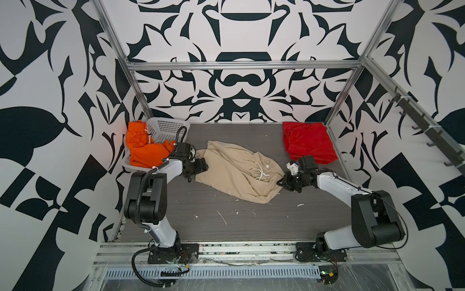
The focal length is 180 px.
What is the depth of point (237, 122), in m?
1.26
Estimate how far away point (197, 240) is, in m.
0.79
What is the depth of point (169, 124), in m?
1.12
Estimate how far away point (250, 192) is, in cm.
90.1
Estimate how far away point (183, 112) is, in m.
1.22
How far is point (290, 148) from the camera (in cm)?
106.3
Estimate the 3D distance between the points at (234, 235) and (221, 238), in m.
0.06
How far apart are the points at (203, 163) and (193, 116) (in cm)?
45.5
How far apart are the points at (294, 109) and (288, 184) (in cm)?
59.7
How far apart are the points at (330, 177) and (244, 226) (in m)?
0.44
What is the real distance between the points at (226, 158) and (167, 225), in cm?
49.4
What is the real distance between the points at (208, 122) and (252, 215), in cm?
69.7
